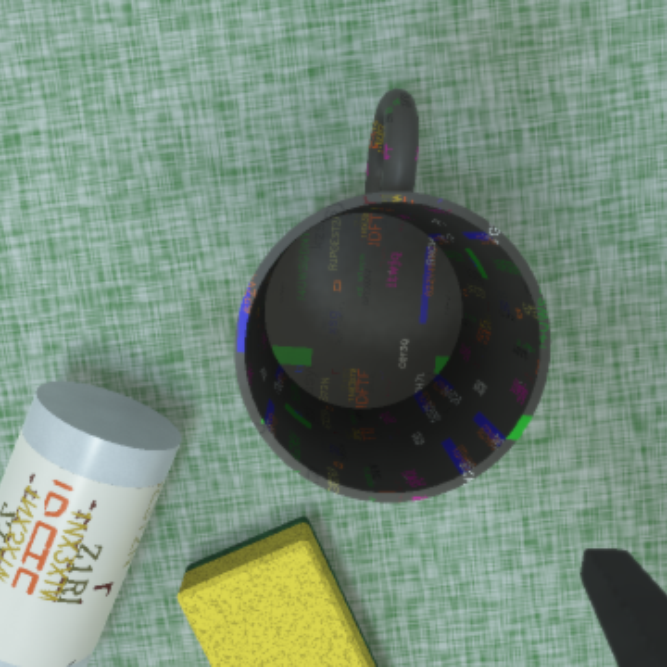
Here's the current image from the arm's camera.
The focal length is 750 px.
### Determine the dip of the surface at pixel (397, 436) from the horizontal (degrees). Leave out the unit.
89

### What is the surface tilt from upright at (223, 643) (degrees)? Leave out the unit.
90

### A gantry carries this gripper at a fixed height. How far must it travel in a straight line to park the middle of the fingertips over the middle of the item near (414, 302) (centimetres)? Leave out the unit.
4

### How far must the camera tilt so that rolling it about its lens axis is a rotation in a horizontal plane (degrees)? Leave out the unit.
9

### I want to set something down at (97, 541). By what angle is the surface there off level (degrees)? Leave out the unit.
33

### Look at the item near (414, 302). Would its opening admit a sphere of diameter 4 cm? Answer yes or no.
yes

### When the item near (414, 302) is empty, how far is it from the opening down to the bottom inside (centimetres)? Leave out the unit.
9

